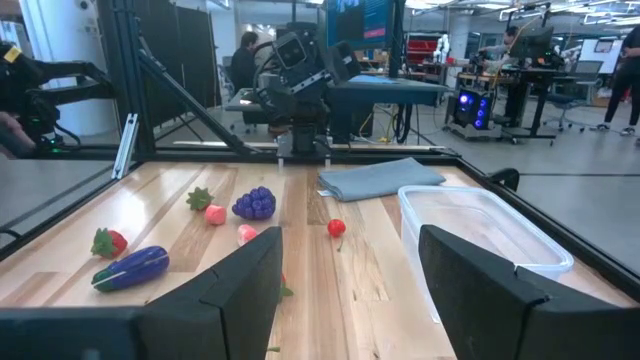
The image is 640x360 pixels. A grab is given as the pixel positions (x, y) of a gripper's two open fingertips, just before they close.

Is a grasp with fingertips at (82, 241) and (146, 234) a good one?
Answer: No

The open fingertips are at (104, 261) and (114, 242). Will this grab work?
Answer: Yes

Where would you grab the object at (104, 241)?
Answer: [[76, 253], [143, 243]]

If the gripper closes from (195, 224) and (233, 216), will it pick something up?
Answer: No

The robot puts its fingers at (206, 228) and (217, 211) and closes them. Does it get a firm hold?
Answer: Yes

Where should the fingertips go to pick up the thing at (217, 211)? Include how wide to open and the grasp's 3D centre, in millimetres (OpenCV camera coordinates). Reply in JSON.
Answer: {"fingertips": [[202, 218], [229, 220]], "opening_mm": 42, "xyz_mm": [-158, 56, 489]}

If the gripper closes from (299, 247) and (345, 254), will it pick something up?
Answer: No

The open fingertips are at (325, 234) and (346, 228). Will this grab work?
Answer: Yes

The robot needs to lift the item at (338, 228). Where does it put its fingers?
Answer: [[321, 230], [352, 232]]

